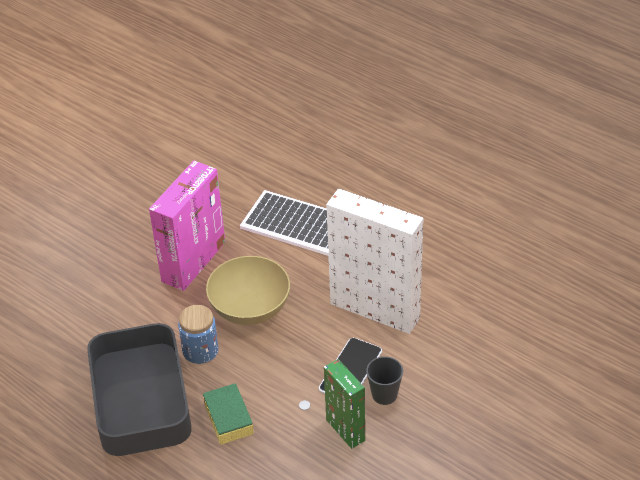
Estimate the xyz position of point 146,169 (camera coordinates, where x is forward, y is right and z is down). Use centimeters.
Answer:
(330.6, -42.6, -17.3)

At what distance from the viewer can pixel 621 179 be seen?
3.228 m

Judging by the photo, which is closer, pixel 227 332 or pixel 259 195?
pixel 227 332

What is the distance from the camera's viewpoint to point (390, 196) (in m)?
3.212

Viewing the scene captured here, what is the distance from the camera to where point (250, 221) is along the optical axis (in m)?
3.144

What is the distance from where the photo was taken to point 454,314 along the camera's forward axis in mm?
2945

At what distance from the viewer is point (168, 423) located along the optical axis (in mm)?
2759

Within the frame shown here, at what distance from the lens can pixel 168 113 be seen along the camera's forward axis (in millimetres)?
3453

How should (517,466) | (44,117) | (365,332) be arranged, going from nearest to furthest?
(517,466), (365,332), (44,117)

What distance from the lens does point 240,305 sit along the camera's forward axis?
297.8cm

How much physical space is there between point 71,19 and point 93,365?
4.177ft

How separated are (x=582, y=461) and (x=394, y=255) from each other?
1.825ft

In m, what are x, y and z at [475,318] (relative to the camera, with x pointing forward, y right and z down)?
(2.935, 0.339, 0.171)

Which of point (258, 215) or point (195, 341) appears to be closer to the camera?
point (195, 341)

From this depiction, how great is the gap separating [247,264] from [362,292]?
282 millimetres

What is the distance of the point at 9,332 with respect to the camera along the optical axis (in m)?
2.950

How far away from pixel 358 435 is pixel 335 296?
14.84 inches

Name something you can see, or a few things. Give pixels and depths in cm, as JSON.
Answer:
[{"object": "sponge", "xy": [228, 413], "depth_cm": 272.7}, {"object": "cup", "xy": [384, 379], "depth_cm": 280.1}]
